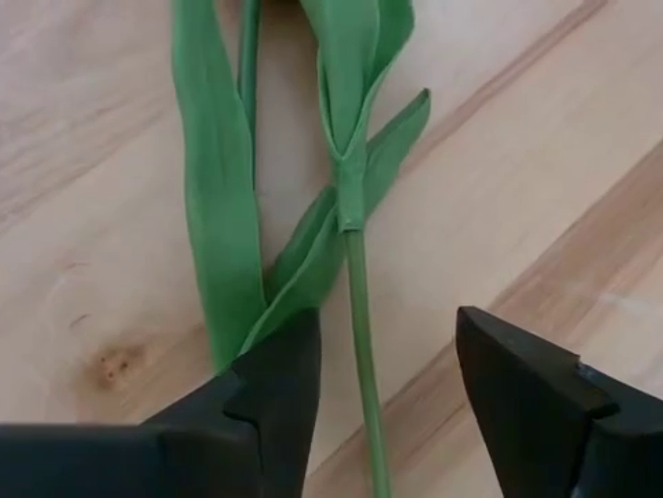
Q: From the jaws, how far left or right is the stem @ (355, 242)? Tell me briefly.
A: Approximately 0.3 inches left.
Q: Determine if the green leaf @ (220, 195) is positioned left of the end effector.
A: yes
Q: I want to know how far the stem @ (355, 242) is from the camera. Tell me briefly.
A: Around 4.4 inches.
